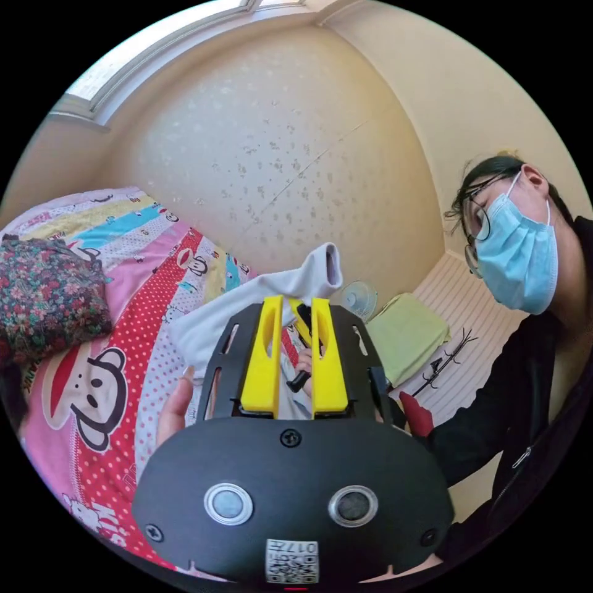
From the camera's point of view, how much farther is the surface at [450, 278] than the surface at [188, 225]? Around 1.26 m deeper.
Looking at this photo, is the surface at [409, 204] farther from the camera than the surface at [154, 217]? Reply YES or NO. YES
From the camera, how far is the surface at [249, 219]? About 1.30 m.
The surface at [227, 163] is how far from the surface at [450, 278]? Straight line: 3.58 m.
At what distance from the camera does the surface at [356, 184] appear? About 1.40 m.
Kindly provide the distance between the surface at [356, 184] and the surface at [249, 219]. Just about 1.06 m.
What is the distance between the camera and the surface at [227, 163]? 1.00 m or so.
